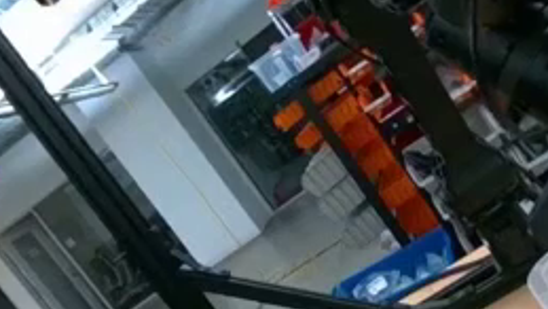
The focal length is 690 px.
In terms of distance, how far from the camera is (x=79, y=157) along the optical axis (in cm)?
80.5

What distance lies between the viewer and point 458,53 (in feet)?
1.193

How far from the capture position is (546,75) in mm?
334

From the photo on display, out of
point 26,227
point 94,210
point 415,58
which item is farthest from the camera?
point 26,227

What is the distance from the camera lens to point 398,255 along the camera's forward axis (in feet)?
8.842

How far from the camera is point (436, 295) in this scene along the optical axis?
32.78 inches

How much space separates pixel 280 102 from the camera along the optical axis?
2939 millimetres

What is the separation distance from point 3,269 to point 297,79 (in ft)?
10.743

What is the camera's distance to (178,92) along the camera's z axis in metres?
5.396

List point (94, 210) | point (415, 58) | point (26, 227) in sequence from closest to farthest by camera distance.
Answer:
point (415, 58), point (94, 210), point (26, 227)

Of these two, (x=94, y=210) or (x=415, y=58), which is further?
(x=94, y=210)

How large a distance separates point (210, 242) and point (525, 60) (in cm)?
518.5

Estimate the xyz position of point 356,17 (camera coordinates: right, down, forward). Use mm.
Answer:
(78, -126, 655)

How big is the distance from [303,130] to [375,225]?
51.7 cm

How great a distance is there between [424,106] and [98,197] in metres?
0.388

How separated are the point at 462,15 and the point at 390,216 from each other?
258.9cm

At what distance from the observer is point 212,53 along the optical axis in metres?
5.389

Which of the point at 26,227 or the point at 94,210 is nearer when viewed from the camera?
the point at 94,210

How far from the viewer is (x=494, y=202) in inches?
29.33

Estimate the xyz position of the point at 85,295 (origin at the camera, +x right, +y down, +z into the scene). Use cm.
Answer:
(-142.1, 106.9, 511.4)

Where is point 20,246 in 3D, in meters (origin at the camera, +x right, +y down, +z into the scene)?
(-1.889, 0.693, 5.086)

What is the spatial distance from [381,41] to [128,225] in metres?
0.365
